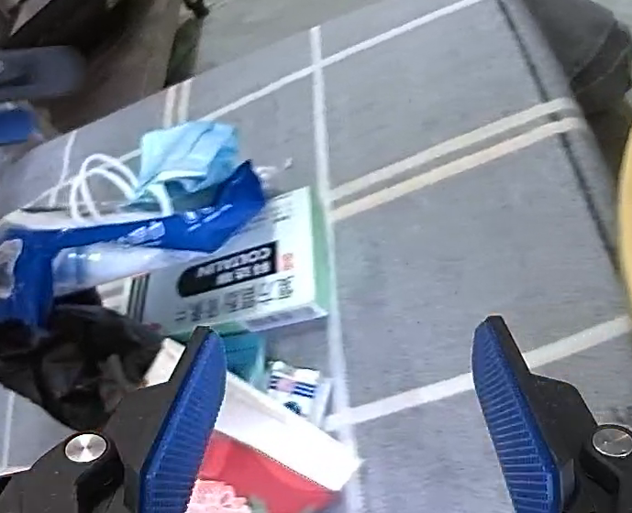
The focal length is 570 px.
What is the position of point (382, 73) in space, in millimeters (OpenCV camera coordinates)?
(42, -116, 344)

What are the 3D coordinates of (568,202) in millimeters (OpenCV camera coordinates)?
(117, -23, 243)

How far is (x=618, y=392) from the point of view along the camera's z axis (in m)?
0.194

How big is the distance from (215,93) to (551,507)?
39.6cm

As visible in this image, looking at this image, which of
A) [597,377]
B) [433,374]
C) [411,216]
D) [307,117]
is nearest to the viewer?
[597,377]

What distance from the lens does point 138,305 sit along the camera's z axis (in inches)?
12.33

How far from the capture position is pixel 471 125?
29.1cm

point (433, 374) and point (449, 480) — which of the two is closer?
point (449, 480)

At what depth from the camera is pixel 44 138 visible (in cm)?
50.5

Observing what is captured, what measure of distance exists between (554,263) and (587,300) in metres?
0.024

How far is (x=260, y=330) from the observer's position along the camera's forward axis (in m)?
0.287

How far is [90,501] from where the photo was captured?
72mm

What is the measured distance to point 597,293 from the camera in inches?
8.54

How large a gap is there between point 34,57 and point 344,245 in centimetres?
17.8

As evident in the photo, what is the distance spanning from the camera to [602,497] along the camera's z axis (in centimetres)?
6.9

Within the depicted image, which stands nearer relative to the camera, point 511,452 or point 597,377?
point 511,452

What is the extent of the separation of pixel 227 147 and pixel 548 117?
0.556 ft

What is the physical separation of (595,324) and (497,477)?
7.4cm

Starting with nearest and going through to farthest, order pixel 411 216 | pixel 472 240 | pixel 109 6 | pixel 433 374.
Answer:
pixel 433 374
pixel 472 240
pixel 411 216
pixel 109 6

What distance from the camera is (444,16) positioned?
344 mm

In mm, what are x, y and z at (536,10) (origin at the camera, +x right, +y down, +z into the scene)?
(164, -182, 369)

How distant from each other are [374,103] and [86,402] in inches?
9.25

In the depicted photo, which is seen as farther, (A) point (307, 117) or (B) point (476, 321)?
(A) point (307, 117)
